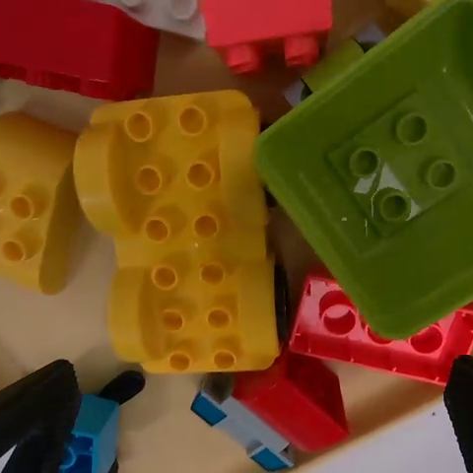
Query: For a student exercise: find the displacement, in the gripper frame, from the fingertips to the wooden tray at (160, 409). (Unit: mm)
Result: left by 47 millimetres, down by 74 millimetres, forward by 53 millimetres
Query: Looking down from my wrist, is the green tub at (396, 270) off to my left?
Result: nope
Query: How far must the jaws travel forward to reach the level of the green tub at (396, 270)? (Unit: mm)
Result: 27 millimetres
